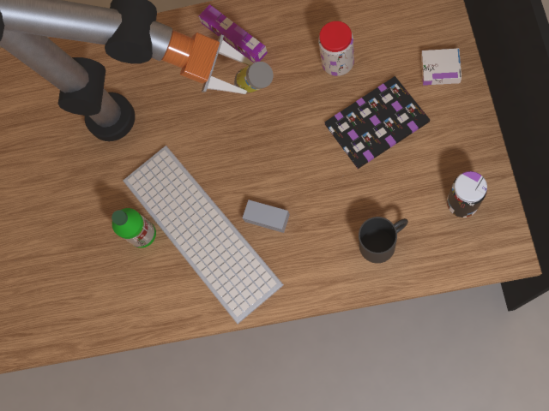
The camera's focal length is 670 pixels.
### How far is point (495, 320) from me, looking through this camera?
The distance from the camera to point (495, 320) comes out to 203 cm.

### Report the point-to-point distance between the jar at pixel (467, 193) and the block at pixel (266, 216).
The distance separating the jar at pixel (467, 193) and the block at pixel (266, 216) is roughly 43 cm.

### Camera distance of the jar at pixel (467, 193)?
In this image, the depth of the jar at pixel (467, 193) is roughly 134 cm.

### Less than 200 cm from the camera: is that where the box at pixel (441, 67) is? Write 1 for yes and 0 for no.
1

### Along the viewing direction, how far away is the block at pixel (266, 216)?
The block at pixel (266, 216) has a depth from the camera of 147 cm.

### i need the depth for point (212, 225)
Point (212, 225) sits 150 cm from the camera.

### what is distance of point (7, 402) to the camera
Along the camera's viewing axis, point (7, 402) is 216 cm out.

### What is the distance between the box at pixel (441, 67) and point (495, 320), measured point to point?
The actual distance between the box at pixel (441, 67) and point (495, 320) is close to 88 cm.

